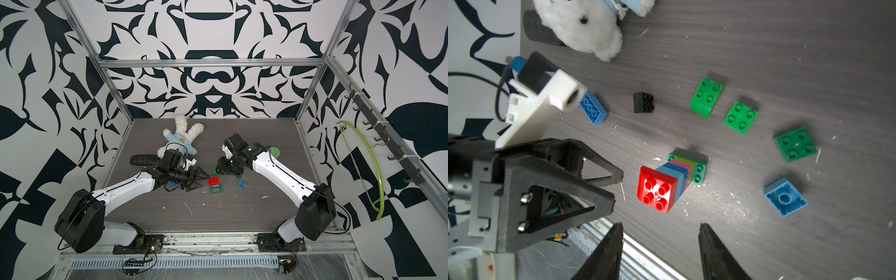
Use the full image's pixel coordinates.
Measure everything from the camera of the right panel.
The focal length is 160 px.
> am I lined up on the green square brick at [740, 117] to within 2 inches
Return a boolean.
false
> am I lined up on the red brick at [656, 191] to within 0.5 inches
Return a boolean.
false
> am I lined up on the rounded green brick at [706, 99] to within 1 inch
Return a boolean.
false
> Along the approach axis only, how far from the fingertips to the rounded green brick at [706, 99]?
That'd be 16.4 centimeters.
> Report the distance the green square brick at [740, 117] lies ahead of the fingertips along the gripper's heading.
Approx. 14.0 centimeters.
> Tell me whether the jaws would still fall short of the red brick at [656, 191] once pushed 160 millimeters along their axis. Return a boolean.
false
